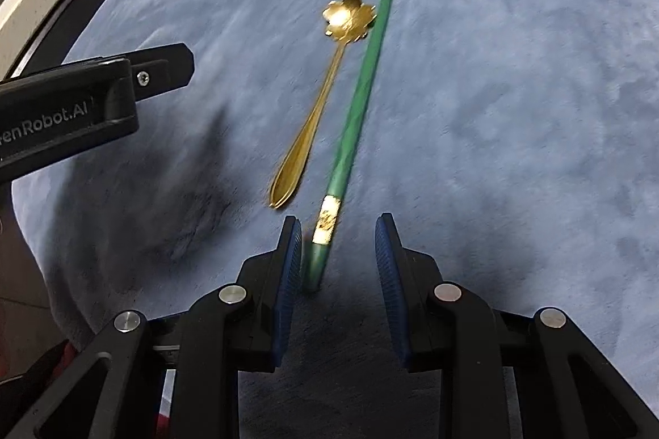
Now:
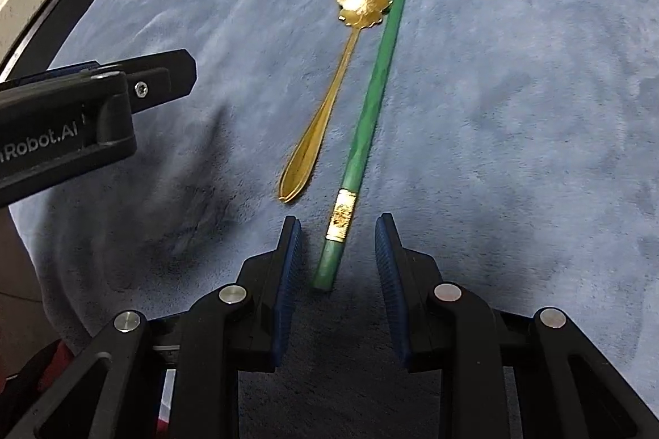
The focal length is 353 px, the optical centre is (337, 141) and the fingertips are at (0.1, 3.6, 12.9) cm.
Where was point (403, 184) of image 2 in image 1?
[384, 190]
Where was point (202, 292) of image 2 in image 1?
[201, 293]
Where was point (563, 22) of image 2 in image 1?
[544, 30]
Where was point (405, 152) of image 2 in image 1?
[387, 160]
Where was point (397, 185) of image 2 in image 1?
[379, 191]
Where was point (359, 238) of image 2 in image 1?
[344, 241]
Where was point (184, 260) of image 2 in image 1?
[183, 263]
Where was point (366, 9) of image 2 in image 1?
[351, 24]
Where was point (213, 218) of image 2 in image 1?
[210, 223]
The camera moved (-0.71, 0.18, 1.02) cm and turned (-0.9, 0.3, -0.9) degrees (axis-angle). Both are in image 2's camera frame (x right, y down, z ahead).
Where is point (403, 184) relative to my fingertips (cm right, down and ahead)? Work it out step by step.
Same point in image 1: (384, 190)
Lens distortion: small
Without the rotation = (384, 190) rotated by (0.9, -0.3, 0.9) degrees = (381, 185)
Shift in x = 381 - 403 = -22 px
Pixels from centre = 381 - 337 = 44 px
Depth = (focal length * move right - pixels from centre * move ahead) / shift = (353 * (-0.71) - 44 * 1.02) / (-22) = (-250.63 - 44.88) / (-22) = -295.51 / (-22) = 13.4 cm
Right of the camera = (x - centre x) * depth / focal length = (403 - 337) * 13.4 / 353 = 2.5 cm
Down from the camera = (y - centre y) * depth / focal length = (184 - 141) * 13.4 / 353 = 1.6 cm
From the fingertips = (right, down, depth) - fingertips = (2.5, 1.6, 13.4) - (0.1, 3.6, 12.9) = (2.4, -2.0, 0.5) cm
Between the fingers? maybe
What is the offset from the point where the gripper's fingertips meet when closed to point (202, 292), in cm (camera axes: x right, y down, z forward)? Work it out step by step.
Same point in image 1: (201, 293)
Lens distortion: too large to triangulate
Depth by eye: about 13.3 cm
Right of the camera: about -5.7 cm
Down from the camera: about 6.5 cm
From the fingertips = (right, down, depth) - fingertips = (-5.7, 6.5, 13.3) - (0.1, 3.6, 12.9) = (-5.8, 2.9, 0.4) cm
Between the fingers? no
